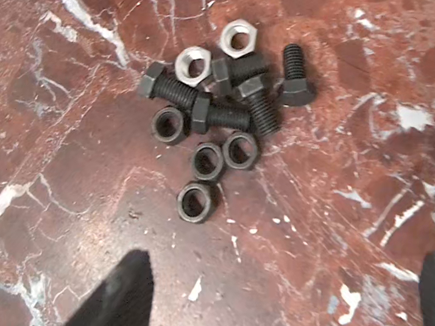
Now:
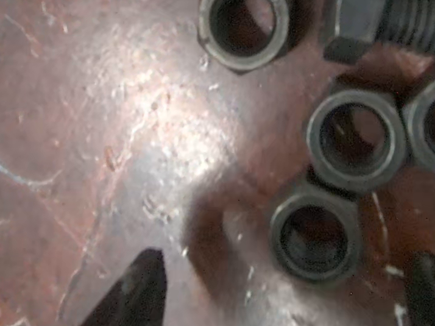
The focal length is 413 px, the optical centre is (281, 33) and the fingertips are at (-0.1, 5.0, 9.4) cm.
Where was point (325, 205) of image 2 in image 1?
[197, 187]
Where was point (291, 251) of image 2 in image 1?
[186, 210]
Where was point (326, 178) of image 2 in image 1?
[198, 178]
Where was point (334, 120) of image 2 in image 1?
[199, 155]
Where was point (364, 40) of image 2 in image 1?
[202, 123]
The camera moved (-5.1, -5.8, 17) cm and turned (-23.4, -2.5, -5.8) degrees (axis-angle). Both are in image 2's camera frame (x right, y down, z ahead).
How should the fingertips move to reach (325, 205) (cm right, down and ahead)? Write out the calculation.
In image 1: (197, 187)
Lens distortion: small
Corrected for the turn = (197, 187) rotated by (23.4, 2.5, 5.8) degrees = (214, 4)
Disparity in y = 4 − 205 = -201 px
Pixels from centre = 4 − 33 = -29 px
Depth = (focal length × move down − pixels from centre × move ahead) / disparity = (413 × (-5.8) − (-29) × 17) / (-201) = (-2395.4 − (-493)) / (-201) = -1902.4 / (-201) = 9.5 cm
Right of the camera ≈ 1.0 cm
Down from the camera ≈ 3.7 cm
Offset = (right, down, depth) − fingertips = (1.0, 3.7, 9.5) − (-0.1, 5.0, 9.4) = (1.1, -1.3, 0.1) cm
Between the fingers? maybe
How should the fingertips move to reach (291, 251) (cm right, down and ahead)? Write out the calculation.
In image 1: (186, 210)
Lens distortion: small
Corrected for the turn = (186, 210) rotated by (23.4, 2.5, 5.8) degrees = (204, 23)
Disparity in y = 23 − 251 = -228 px
Pixels from centre = 23 − 33 = -10 px
Depth = (focal length × move down − pixels from centre × move ahead) / disparity = (413 × (-5.8) − (-10) × 17) / (-228) = (-2395.4 − (-170)) / (-228) = -2225.4 / (-228) = 9.8 cm
Right of the camera ≈ 0.2 cm
Down from the camera ≈ 4.8 cm
Offset = (right, down, depth) − fingertips = (0.2, 4.8, 9.8) − (-0.1, 5.0, 9.4) = (0.3, -0.2, 0.4) cm
Between the fingers? yes
